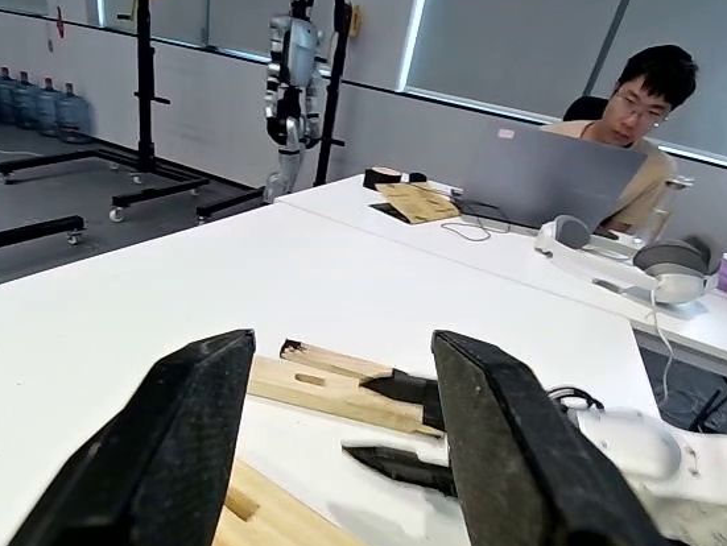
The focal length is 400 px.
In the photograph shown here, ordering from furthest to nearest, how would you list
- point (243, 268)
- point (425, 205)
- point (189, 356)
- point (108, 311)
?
point (425, 205) → point (243, 268) → point (108, 311) → point (189, 356)

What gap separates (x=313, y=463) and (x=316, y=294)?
0.883 feet

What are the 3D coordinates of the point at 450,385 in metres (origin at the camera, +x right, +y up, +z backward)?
(0.019, -0.025, -0.085)

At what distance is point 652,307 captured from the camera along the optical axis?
0.775m

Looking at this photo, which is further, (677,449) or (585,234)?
(585,234)

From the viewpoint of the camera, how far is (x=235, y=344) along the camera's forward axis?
3.37 inches

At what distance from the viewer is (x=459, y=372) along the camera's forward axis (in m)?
0.080

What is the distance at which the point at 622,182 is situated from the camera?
94.7 cm

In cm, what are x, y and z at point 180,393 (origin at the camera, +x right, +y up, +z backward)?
(-3.0, -2.0, -6.3)

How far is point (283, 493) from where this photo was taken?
0.244m

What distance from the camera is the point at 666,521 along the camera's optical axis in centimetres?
23.3

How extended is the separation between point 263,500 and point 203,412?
0.684 ft

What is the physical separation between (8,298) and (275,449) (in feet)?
1.069

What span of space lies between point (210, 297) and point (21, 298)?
0.183 m

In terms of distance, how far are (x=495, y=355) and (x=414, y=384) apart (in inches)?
11.64

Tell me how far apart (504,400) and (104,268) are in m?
0.546

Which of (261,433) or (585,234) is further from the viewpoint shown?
(585,234)

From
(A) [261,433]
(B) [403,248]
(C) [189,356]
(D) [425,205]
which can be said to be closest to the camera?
(C) [189,356]

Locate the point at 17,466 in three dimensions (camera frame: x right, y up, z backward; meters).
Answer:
(-0.232, -0.129, -0.252)

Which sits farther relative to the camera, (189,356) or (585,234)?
(585,234)

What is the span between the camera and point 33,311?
390 millimetres

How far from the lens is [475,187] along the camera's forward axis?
3.351 feet

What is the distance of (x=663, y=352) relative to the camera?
0.715m
